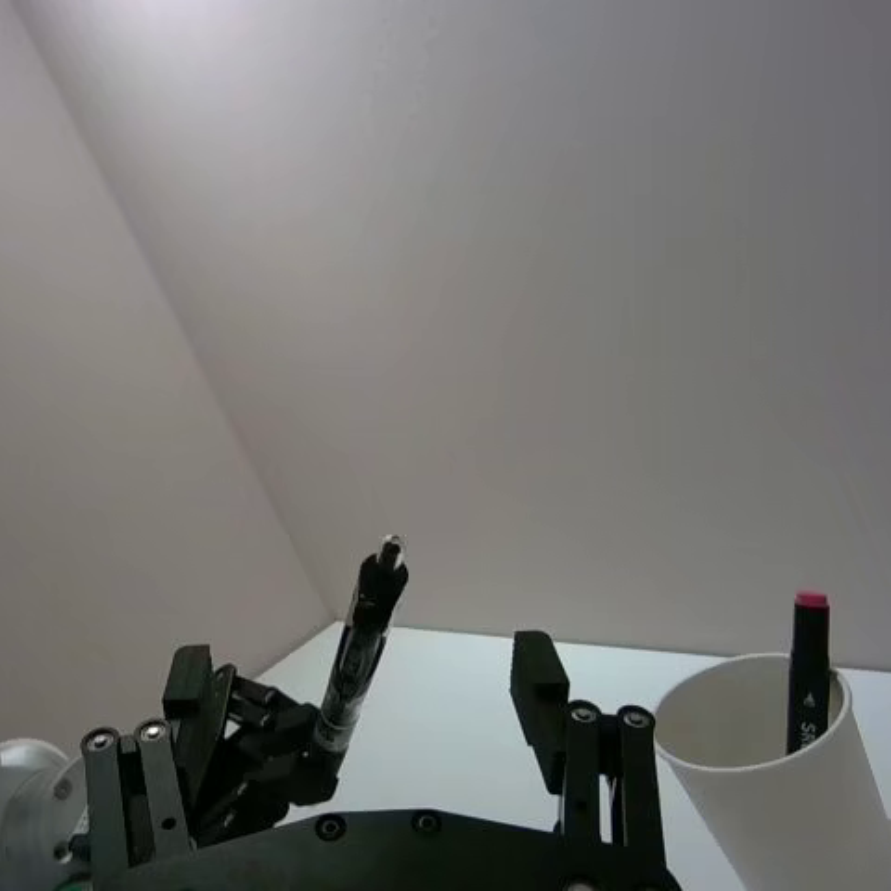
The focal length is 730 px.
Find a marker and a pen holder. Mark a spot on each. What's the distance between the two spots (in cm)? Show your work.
Marker: pixel (808, 645), depth ≈ 33.0 cm
Pen holder: pixel (797, 821), depth ≈ 30.5 cm
Gap in the image plane ≈ 7.1 cm
Depth gap = 33.0 − 30.5 = 2.5 cm
Straight-line distance = √(gap in the image plane² + depth gap²) = √(7.1² + 2.5²) = 7.5 cm
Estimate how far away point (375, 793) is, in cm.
63.6
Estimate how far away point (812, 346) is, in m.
0.421
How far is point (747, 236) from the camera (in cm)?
42.1
